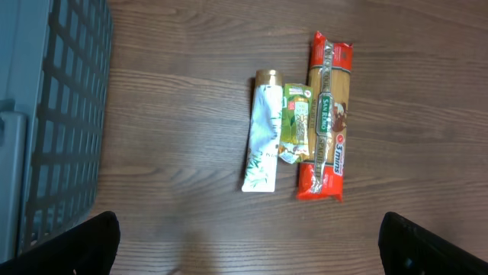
Can u tell how long the green packet is
[cm] 14.0
Not the length, the width: how wide is the green packet? [cm] 4.4
How far is the green packet from where the picture was taken? [cm] 42.8
